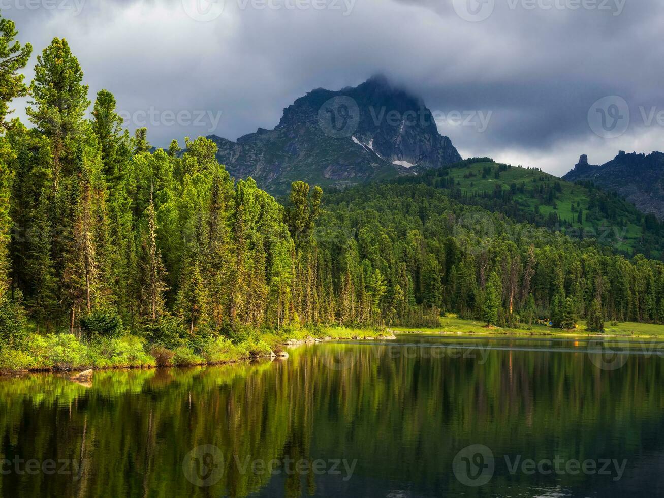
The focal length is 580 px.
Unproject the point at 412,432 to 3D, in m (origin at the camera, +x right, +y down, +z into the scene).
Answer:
(5.21, 11.84, 37.62)

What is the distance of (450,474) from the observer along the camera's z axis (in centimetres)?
2847

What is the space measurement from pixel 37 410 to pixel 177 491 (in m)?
17.6

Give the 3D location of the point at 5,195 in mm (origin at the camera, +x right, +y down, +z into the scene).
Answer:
(-31698, -5201, 56625)

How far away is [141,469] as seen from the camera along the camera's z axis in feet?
86.2

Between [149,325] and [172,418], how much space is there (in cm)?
3214

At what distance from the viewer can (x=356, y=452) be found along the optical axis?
32.1 metres

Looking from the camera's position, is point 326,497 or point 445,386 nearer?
point 326,497

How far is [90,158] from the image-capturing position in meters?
78.2

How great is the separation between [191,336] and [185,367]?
15.2ft

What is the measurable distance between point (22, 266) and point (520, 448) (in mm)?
60582

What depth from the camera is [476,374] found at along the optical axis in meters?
74.1

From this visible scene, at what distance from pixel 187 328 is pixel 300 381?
21.8m

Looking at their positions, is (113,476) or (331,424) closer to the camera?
(113,476)

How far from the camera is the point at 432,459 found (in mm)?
31078

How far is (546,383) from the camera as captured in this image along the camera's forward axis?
66000 millimetres

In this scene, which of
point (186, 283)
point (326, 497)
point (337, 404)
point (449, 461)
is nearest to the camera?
point (326, 497)

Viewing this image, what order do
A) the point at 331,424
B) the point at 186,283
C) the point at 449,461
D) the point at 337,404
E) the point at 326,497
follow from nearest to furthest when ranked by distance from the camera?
the point at 326,497
the point at 449,461
the point at 331,424
the point at 337,404
the point at 186,283

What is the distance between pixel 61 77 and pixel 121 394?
4922cm

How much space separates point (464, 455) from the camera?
32.4m

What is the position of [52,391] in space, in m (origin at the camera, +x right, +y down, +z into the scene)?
(-21.11, 10.74, 44.00)

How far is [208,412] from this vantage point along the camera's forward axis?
39.6 meters
